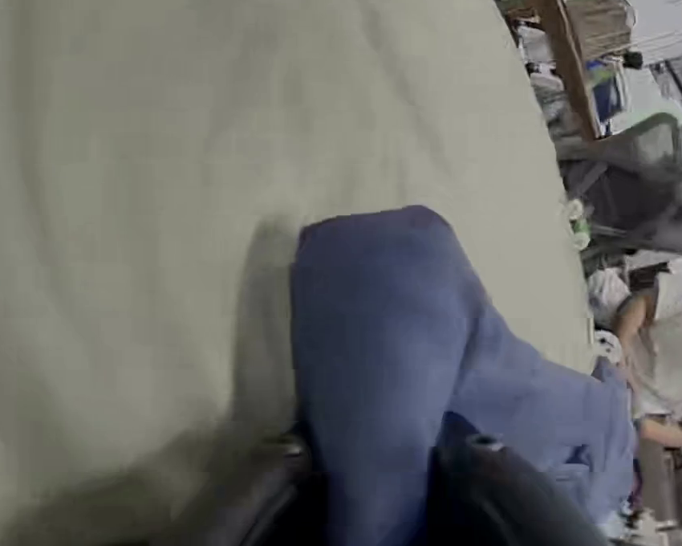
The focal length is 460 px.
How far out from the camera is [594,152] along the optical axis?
1.385 m

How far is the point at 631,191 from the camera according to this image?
4.311 ft

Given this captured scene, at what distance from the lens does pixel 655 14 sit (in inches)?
184.14

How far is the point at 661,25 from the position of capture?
15.614 feet

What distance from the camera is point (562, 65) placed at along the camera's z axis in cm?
137.6

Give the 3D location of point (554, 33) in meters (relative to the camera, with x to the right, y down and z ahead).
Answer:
(0.703, -0.781, 1.252)

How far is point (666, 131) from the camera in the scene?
3.872 ft

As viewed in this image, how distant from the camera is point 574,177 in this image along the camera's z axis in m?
1.444

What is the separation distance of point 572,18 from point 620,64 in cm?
46.9

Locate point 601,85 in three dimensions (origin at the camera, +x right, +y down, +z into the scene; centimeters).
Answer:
(117.7, -82.8, 172.0)

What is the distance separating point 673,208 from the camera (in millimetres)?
1210

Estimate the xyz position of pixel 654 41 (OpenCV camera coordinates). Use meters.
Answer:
(4.571, -3.286, 5.011)

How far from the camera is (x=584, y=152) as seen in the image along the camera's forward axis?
1.419 meters
